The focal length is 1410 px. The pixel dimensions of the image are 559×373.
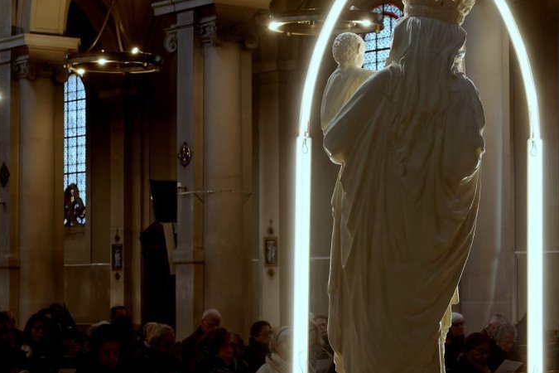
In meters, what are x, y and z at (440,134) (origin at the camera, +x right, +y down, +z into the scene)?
(0.71, -0.23, 6.23)

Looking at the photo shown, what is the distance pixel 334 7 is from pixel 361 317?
1.47 meters

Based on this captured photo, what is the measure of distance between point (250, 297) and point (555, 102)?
17.7 ft

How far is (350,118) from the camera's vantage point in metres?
6.28

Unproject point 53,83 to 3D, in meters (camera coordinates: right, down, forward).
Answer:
(-3.48, -1.59, 21.98)

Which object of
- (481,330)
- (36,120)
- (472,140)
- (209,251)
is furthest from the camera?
(36,120)

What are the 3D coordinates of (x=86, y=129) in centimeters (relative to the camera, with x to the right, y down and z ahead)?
(-387, -114, 2857)

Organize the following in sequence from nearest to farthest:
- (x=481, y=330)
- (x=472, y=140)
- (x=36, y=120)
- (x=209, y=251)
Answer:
(x=472, y=140)
(x=481, y=330)
(x=209, y=251)
(x=36, y=120)

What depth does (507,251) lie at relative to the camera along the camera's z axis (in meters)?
14.4

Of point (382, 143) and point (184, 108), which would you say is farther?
point (184, 108)

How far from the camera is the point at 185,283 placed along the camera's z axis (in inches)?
725

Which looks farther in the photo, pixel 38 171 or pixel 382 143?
pixel 38 171

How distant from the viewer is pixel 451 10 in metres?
6.34

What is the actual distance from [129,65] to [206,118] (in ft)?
6.55

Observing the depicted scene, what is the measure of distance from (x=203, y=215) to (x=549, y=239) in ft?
17.5

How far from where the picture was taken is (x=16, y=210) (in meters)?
22.2

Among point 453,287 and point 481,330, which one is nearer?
point 453,287

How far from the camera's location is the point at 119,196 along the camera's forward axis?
90.6 ft

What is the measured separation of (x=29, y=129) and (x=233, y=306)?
540cm

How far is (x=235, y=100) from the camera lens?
727 inches

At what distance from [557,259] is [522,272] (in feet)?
1.82

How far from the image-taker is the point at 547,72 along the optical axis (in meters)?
20.6

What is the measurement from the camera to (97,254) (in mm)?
28226
